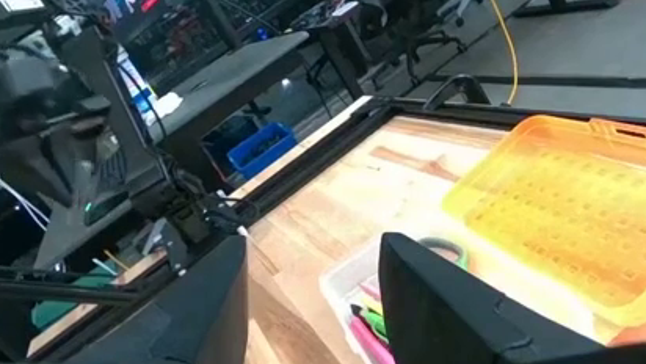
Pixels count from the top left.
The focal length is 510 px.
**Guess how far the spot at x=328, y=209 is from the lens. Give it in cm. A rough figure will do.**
69

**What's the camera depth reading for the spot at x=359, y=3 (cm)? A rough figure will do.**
237

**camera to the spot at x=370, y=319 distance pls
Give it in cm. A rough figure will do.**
44

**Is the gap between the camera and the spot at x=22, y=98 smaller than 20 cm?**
No

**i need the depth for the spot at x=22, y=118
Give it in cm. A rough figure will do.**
45

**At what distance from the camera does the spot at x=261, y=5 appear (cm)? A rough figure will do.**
355

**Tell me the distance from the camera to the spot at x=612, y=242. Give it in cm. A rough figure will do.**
39

